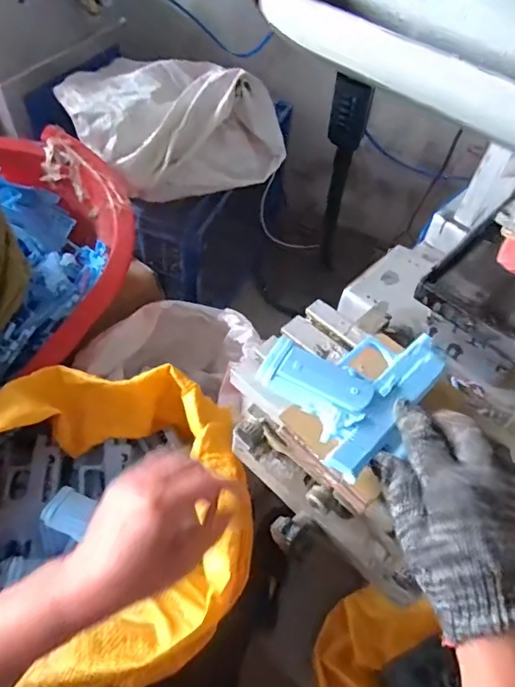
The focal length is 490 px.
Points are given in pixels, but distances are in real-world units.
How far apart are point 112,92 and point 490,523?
1.081 metres

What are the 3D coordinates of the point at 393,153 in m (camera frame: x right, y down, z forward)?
(0.440, -0.614, 1.608)

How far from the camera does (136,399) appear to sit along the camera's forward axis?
589mm

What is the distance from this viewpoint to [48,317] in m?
0.828

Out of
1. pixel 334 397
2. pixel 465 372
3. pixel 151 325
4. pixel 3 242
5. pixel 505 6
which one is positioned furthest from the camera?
pixel 151 325

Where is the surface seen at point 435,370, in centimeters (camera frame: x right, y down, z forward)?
(14.1, 2.2, 39.1)

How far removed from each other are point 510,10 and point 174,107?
958 millimetres

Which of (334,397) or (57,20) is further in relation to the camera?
(57,20)

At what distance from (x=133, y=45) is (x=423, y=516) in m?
1.561

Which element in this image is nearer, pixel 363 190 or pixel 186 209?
pixel 186 209

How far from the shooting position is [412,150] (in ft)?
5.209

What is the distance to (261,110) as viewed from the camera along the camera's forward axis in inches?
43.27

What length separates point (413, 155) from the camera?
1.597 metres

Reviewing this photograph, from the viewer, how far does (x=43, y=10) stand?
125.0cm

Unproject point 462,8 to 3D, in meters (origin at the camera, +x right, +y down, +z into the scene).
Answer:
(0.069, -0.113, 0.168)

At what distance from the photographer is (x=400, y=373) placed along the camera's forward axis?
0.377 m

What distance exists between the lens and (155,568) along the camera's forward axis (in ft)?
1.001

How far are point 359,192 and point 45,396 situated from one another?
1.408 m

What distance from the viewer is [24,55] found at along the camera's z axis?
1.248m

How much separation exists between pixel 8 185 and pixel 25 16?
453mm

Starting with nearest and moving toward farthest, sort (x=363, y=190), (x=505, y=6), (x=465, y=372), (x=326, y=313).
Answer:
(x=505, y=6) < (x=326, y=313) < (x=465, y=372) < (x=363, y=190)

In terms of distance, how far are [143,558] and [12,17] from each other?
4.259ft
